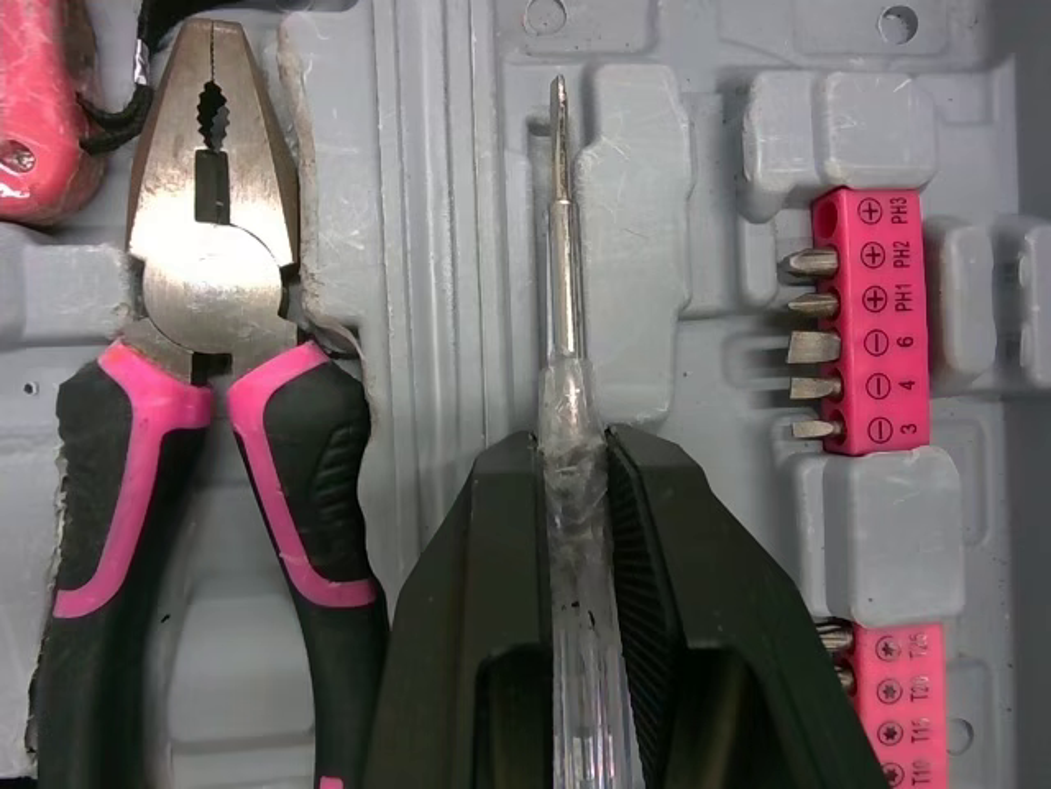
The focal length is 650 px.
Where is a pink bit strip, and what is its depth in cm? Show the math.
Pixel: (166, 403)
Endpoints: (118, 591), (157, 371)
Apparent size = √((157 - 118)² + (591 - 371)²) = 223 px
Real size ≈ 3.6 cm
Distance from the camera = focal length · real size / apparent size = 650 · 3.6 / 223 = 10.5 cm
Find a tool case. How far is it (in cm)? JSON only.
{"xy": [728, 110], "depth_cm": 11.9}
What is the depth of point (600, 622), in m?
0.10
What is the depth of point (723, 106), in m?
0.12
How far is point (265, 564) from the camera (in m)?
0.12
